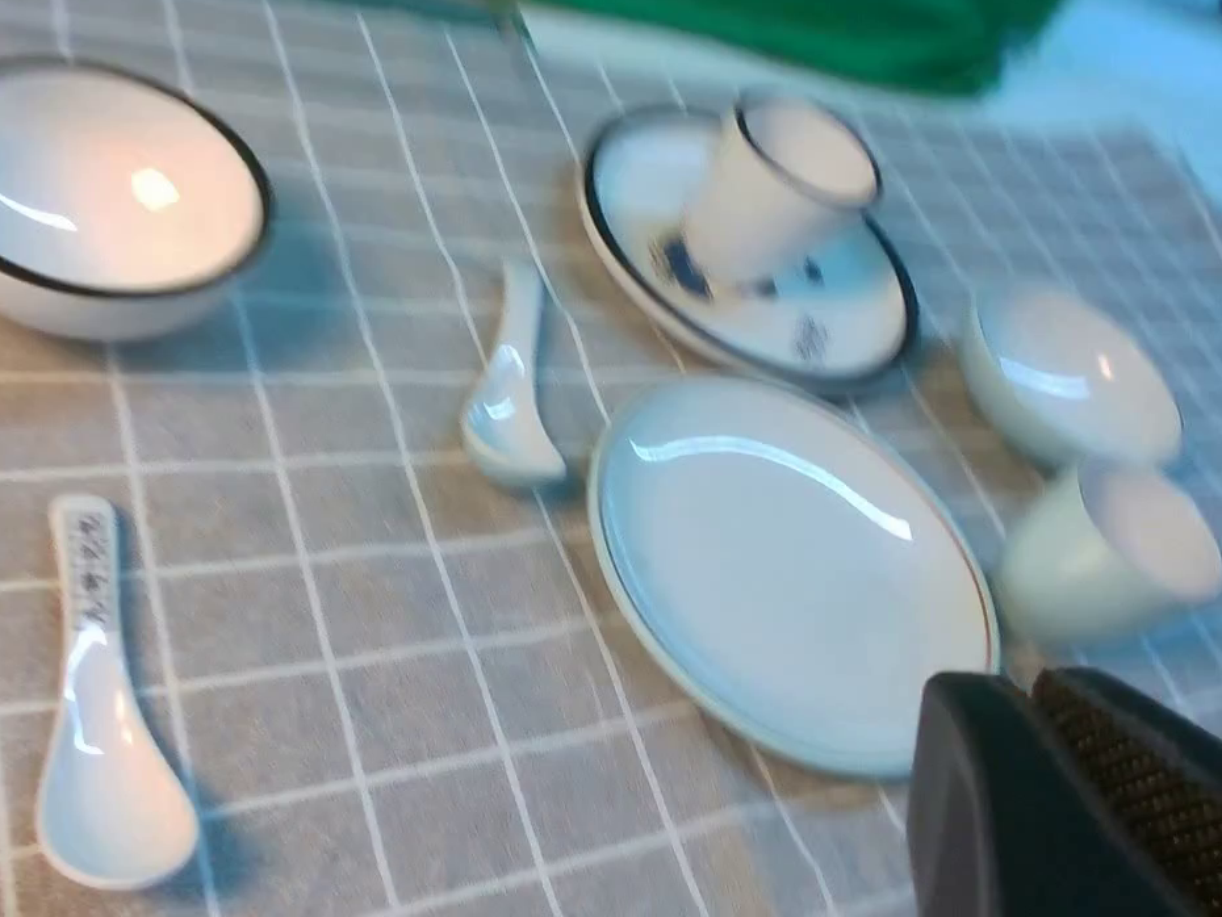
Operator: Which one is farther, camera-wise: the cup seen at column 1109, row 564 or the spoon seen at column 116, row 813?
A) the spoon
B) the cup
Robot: B
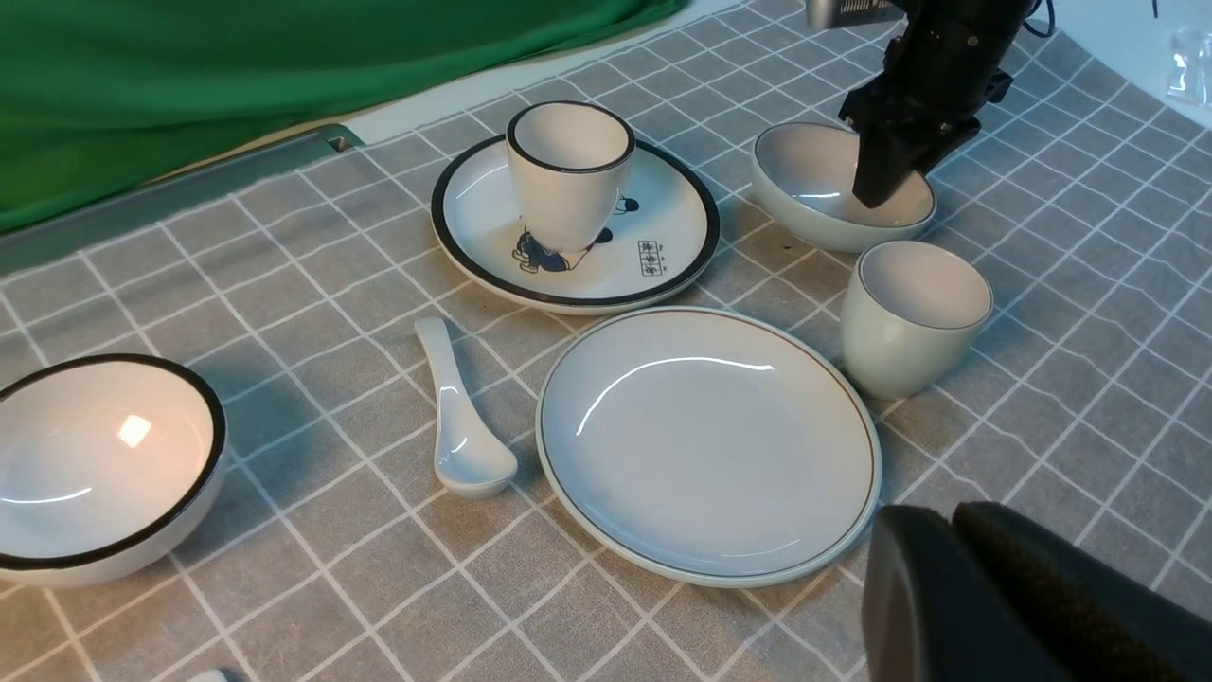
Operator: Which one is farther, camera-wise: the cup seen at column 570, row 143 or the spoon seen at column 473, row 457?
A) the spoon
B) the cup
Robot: B
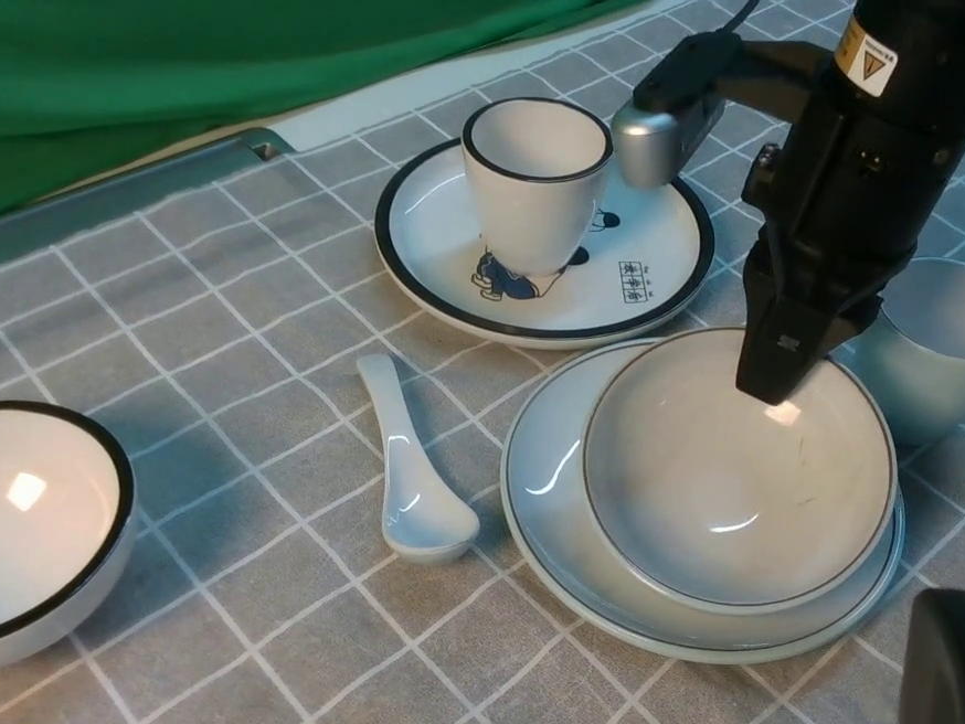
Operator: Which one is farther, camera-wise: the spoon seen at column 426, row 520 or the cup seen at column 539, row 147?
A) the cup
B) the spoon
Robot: A
